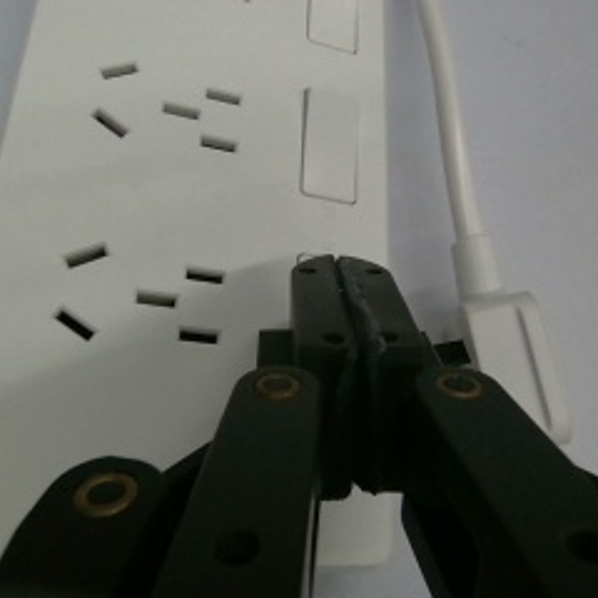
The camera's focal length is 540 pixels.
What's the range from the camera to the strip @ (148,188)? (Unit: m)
about 0.115 m
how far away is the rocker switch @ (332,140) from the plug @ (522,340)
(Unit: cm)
about 6.5 cm
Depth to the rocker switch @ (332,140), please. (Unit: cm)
about 13.3 cm
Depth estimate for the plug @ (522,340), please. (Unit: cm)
about 12.1 cm
